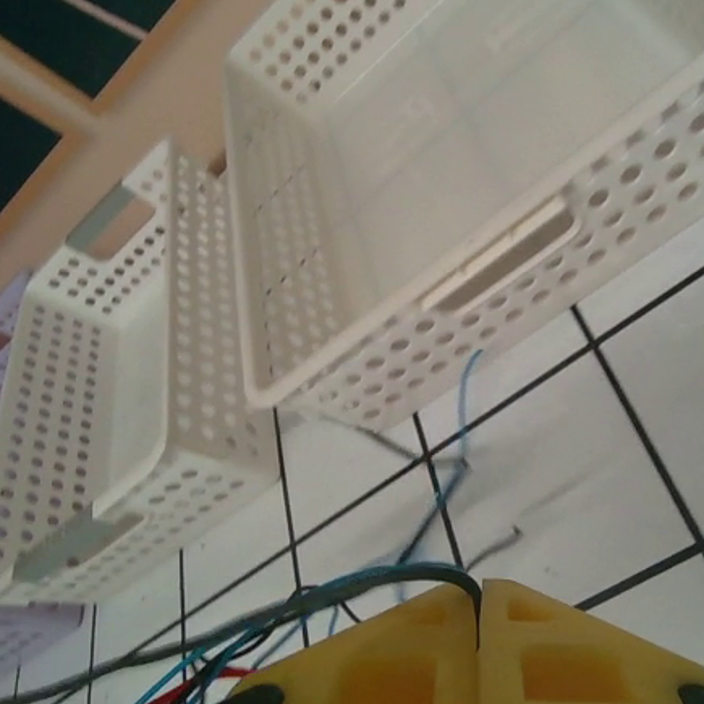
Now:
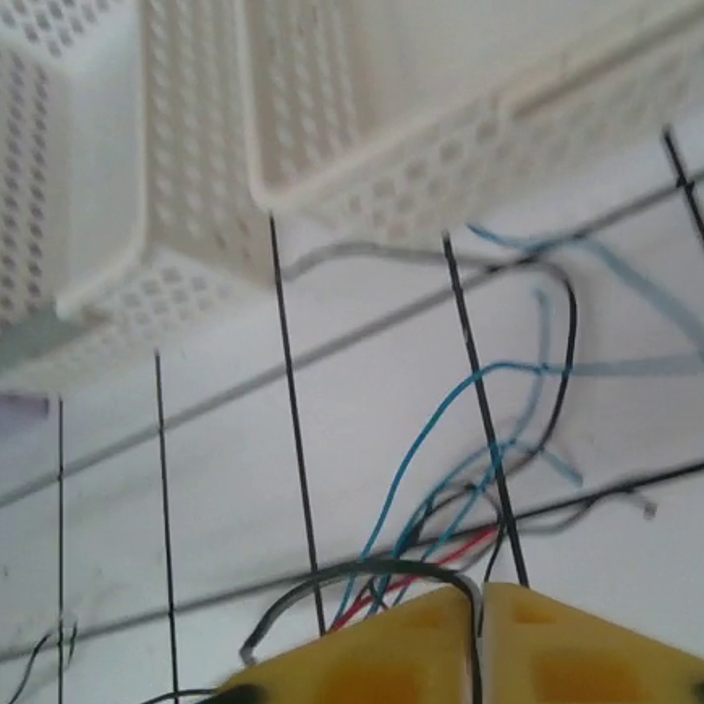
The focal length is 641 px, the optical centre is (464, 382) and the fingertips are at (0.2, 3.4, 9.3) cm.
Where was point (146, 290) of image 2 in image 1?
[168, 487]
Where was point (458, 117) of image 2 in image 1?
[395, 318]
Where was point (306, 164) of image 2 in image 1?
[291, 367]
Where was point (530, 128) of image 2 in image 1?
[458, 320]
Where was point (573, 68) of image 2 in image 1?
[473, 274]
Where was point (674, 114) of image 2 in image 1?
[575, 295]
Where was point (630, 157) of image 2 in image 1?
[550, 331]
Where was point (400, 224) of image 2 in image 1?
[375, 408]
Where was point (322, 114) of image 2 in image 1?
[307, 330]
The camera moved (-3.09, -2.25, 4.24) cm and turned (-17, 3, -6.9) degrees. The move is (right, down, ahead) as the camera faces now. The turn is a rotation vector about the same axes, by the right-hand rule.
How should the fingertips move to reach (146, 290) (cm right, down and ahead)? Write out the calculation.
Same point in image 1: (168, 487)
Lens distortion: small, but the parallax is too slight for a reliable depth
Depth ≈ 29.2 cm
Right of the camera = (x - centre x) × depth / focal length = (146 - 464) × 29.2 / 641 = -14.5 cm
Down from the camera = (y - centre y) × depth / focal length = (290 - 382) × 29.2 / 641 = -4.2 cm
Offset = (right, down, depth) - fingertips = (-14.5, -4.2, 29.2) - (0.2, 3.4, 9.3) = (-14.7, -7.6, 19.9) cm
Would the fingertips close on that exact spot? no
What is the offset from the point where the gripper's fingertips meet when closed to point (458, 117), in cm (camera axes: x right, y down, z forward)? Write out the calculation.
Same point in image 1: (395, 318)
Lens distortion: small
With the camera's turn undone = (395, 318) rotated by (17, -3, 6.9) degrees = (375, 102)
Disparity in x = 375 - 458 = -83 px
Pixels from centre = 375 - 464 = -89 px
Depth = (focal length × move right - pixels from centre × move ahead) / disparity = (641 × (-3.09) - (-89) × 4.24) / (-83) = (-1980.69 - (-377.36)) / (-83) = -1603.33 / (-83) = 19.3 cm
Right of the camera = (x - centre x) × depth / focal length = (458 - 464) × 19.3 / 641 = -0.2 cm
Down from the camera = (y - centre y) × depth / focal length = (117 - 382) × 19.3 / 641 = -8.0 cm
Offset = (right, down, depth) - fingertips = (-0.2, -8.0, 19.3) - (0.2, 3.4, 9.3) = (-0.4, -11.4, 10.0) cm
Would the fingertips close on that exact spot? no
